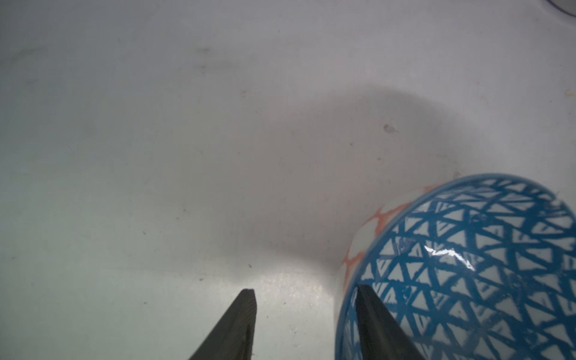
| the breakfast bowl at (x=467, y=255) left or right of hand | right |
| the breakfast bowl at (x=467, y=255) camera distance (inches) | 4.8 |
